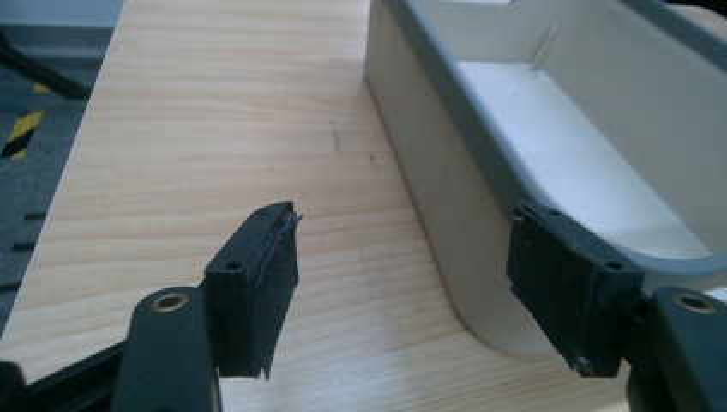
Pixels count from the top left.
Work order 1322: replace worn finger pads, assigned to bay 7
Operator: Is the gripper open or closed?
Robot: The gripper is open, with its two jaws wide apart.
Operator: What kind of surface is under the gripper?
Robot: It is a light tabletop with a wood grain.
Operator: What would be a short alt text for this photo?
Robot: Robot gripper near a pale, grey-rimmed bin
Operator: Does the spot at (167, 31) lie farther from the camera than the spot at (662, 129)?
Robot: Yes.
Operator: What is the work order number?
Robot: 1322
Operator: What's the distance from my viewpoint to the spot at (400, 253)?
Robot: About 0.194 m.
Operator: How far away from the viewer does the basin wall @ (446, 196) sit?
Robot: About 0.170 m.
